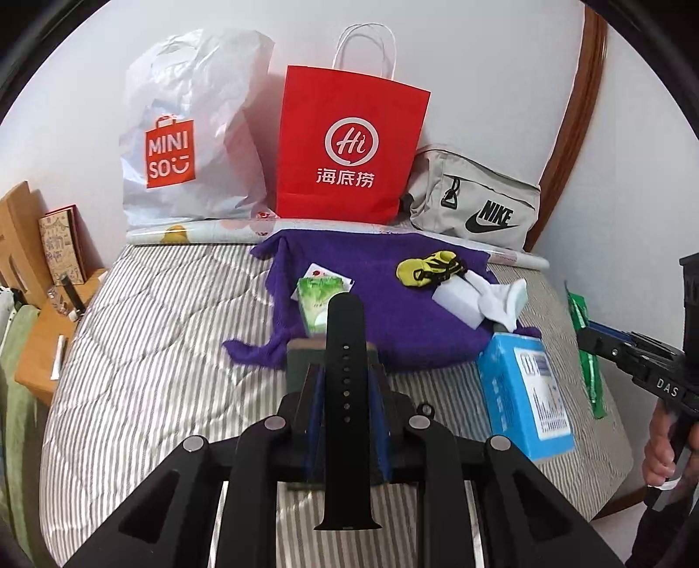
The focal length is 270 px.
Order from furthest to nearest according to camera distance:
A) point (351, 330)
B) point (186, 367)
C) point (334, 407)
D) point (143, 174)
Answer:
1. point (143, 174)
2. point (186, 367)
3. point (351, 330)
4. point (334, 407)

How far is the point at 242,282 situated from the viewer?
33.8cm

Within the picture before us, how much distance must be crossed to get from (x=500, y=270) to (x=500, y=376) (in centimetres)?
32.5

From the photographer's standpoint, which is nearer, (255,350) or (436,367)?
(255,350)

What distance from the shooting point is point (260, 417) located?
0.226 metres

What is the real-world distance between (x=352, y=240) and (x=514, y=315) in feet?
0.834

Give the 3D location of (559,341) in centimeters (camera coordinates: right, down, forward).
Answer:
(40.6, 7.1, 38.5)

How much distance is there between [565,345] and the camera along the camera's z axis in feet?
1.247

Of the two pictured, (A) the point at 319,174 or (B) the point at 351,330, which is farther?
(A) the point at 319,174

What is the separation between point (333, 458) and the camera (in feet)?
0.333

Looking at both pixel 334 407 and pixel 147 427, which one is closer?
pixel 334 407

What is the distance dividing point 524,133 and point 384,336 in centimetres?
64.8

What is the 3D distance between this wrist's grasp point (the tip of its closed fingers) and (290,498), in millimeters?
144

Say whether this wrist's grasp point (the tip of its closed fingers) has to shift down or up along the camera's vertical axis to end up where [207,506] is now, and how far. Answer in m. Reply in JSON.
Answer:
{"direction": "down", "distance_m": 0.020}

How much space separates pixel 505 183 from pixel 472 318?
1.107 ft

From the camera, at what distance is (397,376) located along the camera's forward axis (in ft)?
0.933

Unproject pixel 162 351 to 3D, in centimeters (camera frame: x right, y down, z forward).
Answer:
(-20.3, 5.2, 24.5)

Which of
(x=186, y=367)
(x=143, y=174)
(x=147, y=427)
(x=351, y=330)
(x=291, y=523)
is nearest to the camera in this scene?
(x=351, y=330)

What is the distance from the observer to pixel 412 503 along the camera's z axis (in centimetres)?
18.9

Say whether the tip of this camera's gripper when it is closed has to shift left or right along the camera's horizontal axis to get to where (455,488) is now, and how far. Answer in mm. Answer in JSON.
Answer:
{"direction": "right", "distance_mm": 27}

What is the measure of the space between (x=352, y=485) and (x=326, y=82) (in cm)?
44.2

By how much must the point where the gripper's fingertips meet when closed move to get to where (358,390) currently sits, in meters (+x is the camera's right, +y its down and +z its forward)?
(0.006, 0.003, -0.017)

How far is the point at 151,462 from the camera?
0.164m

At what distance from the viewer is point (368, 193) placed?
44.0 cm

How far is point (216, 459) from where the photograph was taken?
0.210ft

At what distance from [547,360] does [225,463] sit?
351 millimetres

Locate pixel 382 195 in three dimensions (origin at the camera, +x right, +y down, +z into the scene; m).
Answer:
(0.067, -0.192, 0.447)
